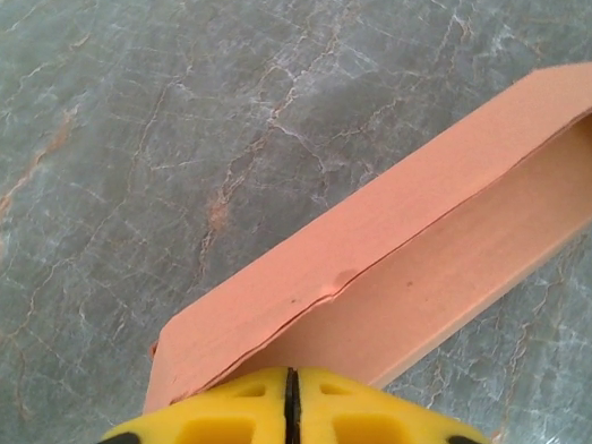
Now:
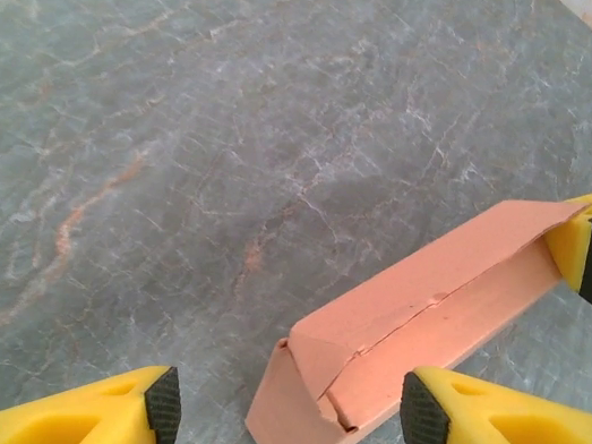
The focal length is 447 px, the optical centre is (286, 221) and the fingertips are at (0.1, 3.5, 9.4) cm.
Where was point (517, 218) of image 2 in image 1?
[544, 99]
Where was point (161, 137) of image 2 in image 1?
[92, 87]
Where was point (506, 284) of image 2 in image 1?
[527, 210]
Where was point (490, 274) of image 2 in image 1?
[494, 201]
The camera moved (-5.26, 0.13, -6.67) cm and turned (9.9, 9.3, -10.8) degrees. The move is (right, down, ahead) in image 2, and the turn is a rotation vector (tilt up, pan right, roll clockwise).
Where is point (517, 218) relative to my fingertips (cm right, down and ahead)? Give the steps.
In image 1: (544, 99)
Lens distortion: small
Without the rotation = (544, 99) rotated by (-9.9, -9.3, 10.8) degrees = (460, 223)
Parallax in x = 460 - 517 = -57 px
Pixels from centre = 460 - 286 = 174 px
Depth = (focal length · move right - pixels from centre · move ahead) / parallax = (447 · (-5.26) - 174 · (-6.67)) / (-57) = (-2351.22 - (-1160.58)) / (-57) = -1190.64 / (-57) = 20.9 cm
Right of the camera = (x - centre x) · depth / focal length = (517 - 286) · 20.9 / 447 = 10.8 cm
Down from the camera = (y - centre y) · depth / focal length = (218 - 221) · 20.9 / 447 = -0.1 cm
Offset = (right, down, depth) - fingertips = (10.8, -0.1, 20.9) - (0.1, 3.5, 9.4) = (10.7, -3.6, 11.5) cm
Would the fingertips close on that exact spot? no
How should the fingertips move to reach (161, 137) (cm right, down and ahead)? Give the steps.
In image 1: (92, 87)
Lens distortion: small
Without the rotation = (92, 87) rotated by (-9.9, -9.3, 10.8) degrees = (34, 118)
Parallax in x = 34 - 161 = -127 px
Pixels from centre = 34 - 286 = -252 px
Depth = (focal length · move right - pixels from centre · move ahead) / parallax = (447 · (-5.26) - (-252) · (-6.67)) / (-127) = (-2351.22 - 1680.84) / (-127) = -4032.06 / (-127) = 31.7 cm
Right of the camera = (x - centre x) · depth / focal length = (161 - 286) · 31.7 / 447 = -8.9 cm
Down from the camera = (y - centre y) · depth / focal length = (137 - 221) · 31.7 / 447 = -6.0 cm
Offset = (right, down, depth) - fingertips = (-8.9, -6.0, 31.7) - (0.1, 3.5, 9.4) = (-9.0, -9.5, 22.3) cm
Would the fingertips close on that exact spot? no
